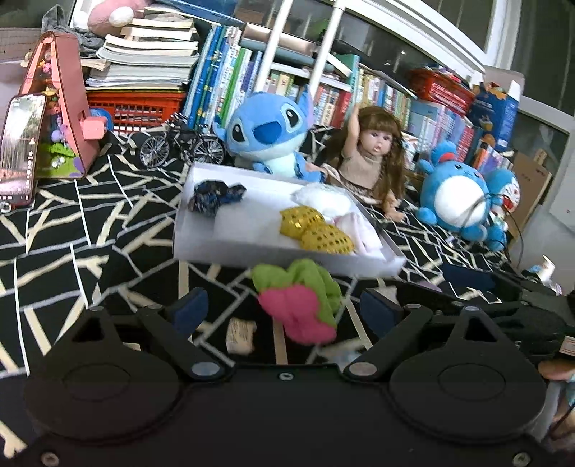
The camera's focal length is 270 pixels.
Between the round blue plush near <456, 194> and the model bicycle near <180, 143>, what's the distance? 64.0 centimetres.
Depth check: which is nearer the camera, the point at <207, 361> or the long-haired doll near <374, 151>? The point at <207, 361>.
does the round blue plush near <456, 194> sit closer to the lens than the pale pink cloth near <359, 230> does No.
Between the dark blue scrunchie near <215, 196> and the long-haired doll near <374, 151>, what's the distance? 37.6 centimetres.
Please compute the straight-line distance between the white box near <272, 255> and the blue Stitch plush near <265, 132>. 23.8 centimetres.
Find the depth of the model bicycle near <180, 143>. 48.0 centimetres.
